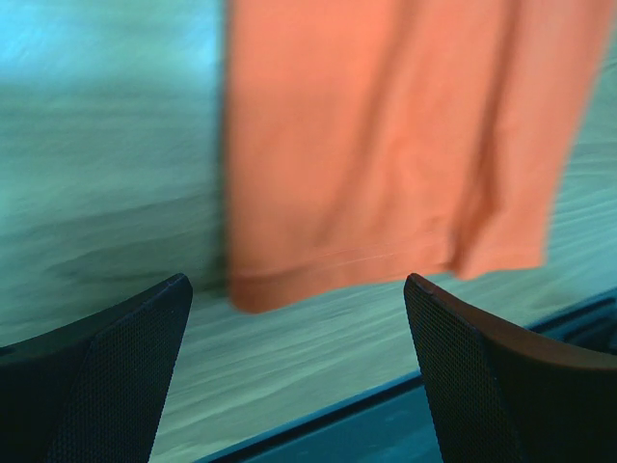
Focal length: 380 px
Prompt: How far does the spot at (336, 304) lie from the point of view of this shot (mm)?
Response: 198 millimeters

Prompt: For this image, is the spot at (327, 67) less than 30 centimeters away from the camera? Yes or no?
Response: yes

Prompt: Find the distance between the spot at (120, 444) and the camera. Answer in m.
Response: 0.095 meters

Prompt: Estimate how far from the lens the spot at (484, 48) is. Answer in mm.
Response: 195 millimeters

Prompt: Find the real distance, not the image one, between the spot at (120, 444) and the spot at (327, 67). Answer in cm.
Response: 14.8 centimeters

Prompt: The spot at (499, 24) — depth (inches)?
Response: 7.7 inches

